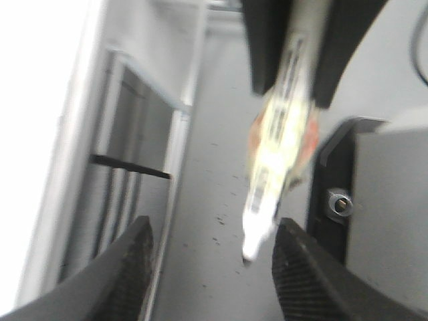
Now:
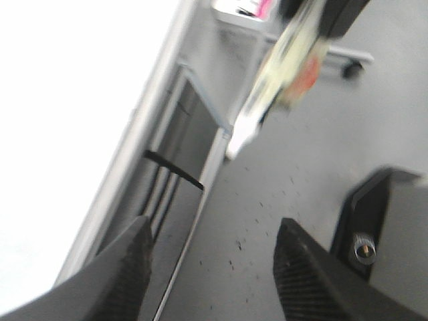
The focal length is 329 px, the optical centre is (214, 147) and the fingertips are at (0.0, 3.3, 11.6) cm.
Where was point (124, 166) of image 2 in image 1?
[62, 186]
